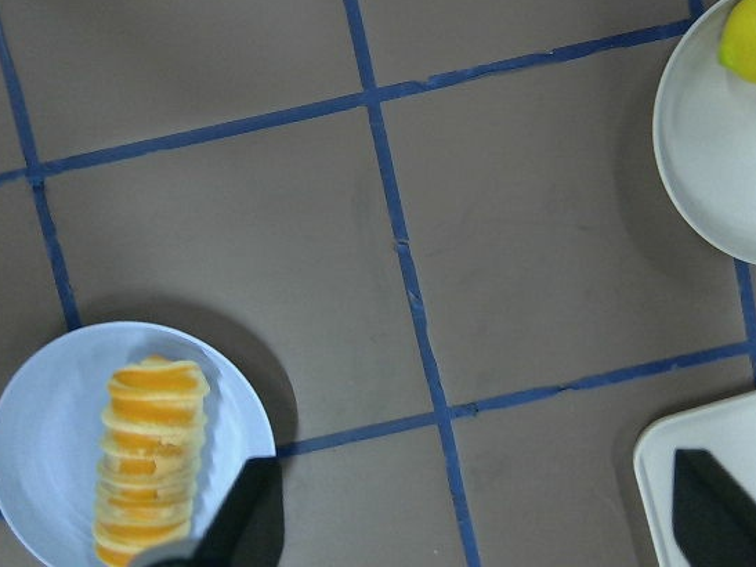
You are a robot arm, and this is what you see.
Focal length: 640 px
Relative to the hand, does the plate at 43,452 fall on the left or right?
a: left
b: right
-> a: left
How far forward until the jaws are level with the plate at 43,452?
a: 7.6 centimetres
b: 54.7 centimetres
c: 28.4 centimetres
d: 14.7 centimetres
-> c: 28.4 centimetres
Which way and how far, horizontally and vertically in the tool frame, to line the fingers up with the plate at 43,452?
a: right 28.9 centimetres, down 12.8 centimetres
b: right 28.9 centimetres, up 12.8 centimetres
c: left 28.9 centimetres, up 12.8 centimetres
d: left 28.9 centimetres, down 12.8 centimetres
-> d: left 28.9 centimetres, down 12.8 centimetres
